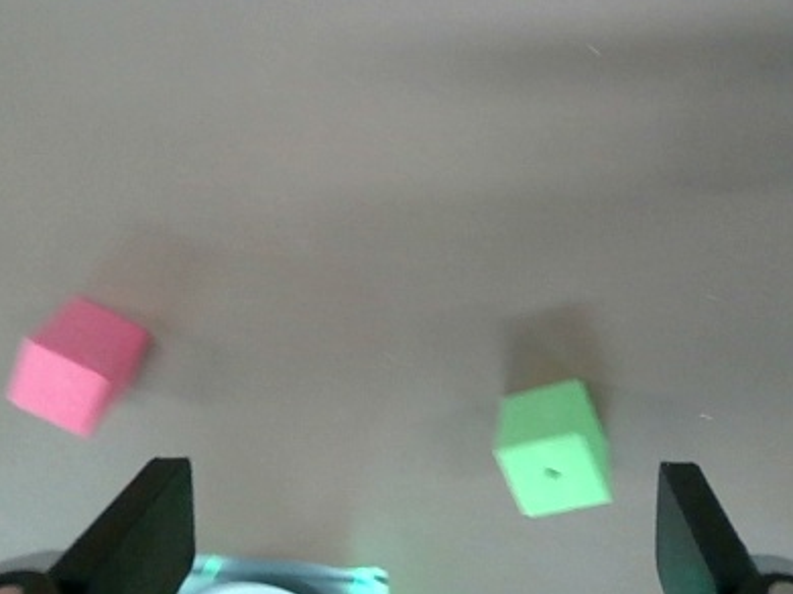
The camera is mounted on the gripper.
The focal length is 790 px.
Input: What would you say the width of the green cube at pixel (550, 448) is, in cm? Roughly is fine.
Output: It measures about 8 cm.
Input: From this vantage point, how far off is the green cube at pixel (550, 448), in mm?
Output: The green cube at pixel (550, 448) sits about 515 mm away.
